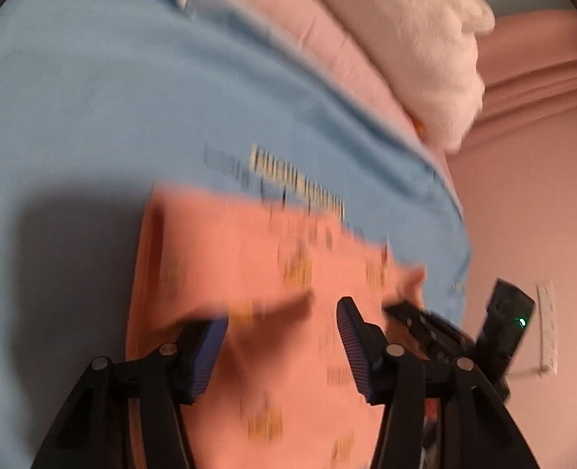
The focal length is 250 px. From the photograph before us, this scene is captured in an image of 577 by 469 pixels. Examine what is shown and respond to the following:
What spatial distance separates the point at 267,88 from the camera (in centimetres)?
17.4

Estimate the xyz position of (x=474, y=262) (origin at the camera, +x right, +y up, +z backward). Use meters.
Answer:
(0.922, -0.132, -0.968)

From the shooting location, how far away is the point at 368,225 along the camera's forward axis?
257mm

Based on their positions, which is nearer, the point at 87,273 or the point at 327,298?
the point at 87,273

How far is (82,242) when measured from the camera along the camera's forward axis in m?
0.075

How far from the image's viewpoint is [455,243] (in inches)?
19.21

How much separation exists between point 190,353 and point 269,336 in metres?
0.057

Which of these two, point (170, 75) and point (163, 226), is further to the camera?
point (170, 75)

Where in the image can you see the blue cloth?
[84, 97]

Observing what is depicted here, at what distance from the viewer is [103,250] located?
0.269 ft

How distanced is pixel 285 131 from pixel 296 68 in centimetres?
6.5

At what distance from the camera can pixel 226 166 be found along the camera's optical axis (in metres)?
0.143

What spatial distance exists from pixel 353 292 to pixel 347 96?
7.25 inches

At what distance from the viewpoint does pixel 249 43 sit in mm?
154

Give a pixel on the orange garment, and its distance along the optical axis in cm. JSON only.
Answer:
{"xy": [254, 291], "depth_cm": 12.2}

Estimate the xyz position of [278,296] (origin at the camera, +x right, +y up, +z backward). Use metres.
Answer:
(-0.006, -0.034, -0.132)

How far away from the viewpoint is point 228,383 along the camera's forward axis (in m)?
0.097

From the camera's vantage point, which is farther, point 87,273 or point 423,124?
point 423,124

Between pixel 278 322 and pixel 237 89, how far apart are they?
0.160 metres
